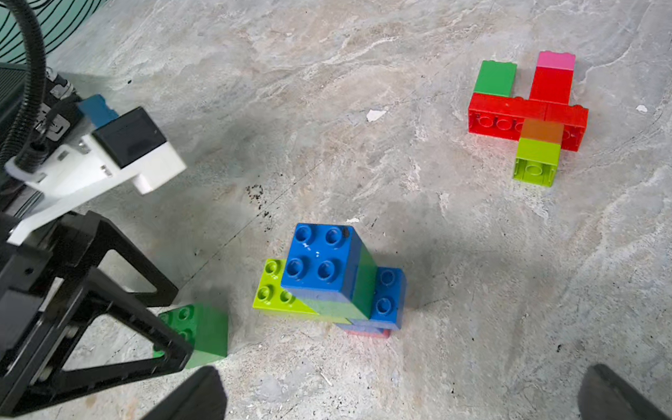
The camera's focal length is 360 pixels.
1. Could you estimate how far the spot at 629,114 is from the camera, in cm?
28.9
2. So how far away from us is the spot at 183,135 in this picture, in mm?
441
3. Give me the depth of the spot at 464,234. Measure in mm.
289
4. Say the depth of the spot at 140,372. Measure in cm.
24.6
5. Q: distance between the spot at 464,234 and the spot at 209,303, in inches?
8.7
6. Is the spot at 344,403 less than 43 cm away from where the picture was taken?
Yes.
